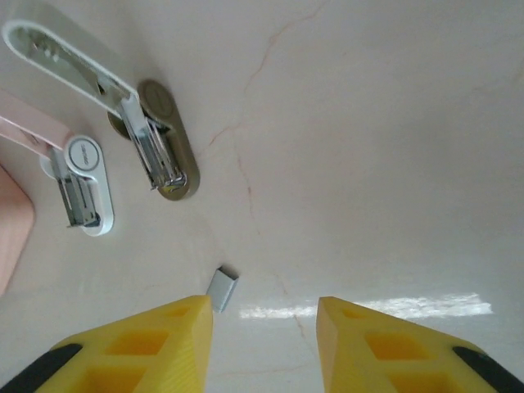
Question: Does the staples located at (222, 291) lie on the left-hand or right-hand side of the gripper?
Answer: left

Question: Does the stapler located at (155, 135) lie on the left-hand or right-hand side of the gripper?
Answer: left

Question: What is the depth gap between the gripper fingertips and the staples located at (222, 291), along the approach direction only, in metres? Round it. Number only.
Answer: 0.07

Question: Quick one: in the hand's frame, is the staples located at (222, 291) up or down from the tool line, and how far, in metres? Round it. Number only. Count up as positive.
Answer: -0.06

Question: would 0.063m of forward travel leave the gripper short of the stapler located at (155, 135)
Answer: Yes.

